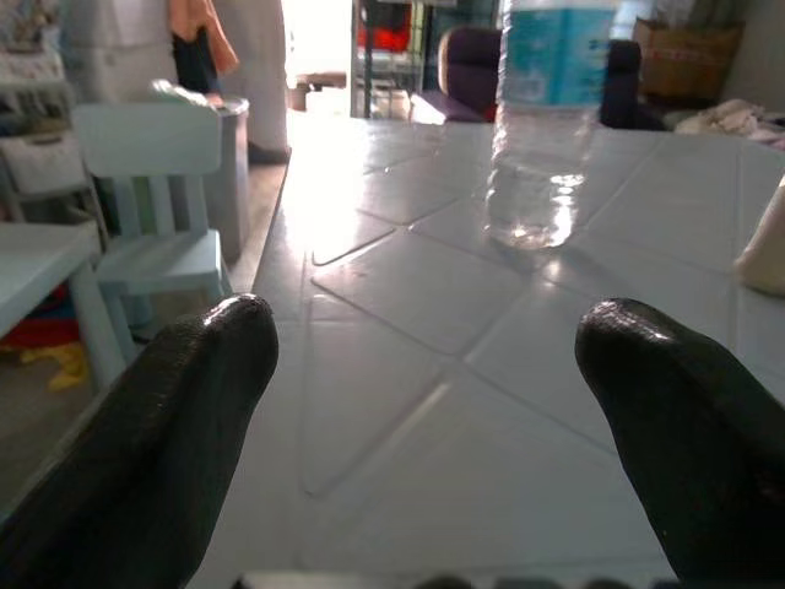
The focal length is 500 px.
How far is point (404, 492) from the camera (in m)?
0.164
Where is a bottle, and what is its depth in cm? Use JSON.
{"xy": [555, 39], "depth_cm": 28.9}
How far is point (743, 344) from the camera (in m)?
0.261
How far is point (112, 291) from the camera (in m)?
1.098
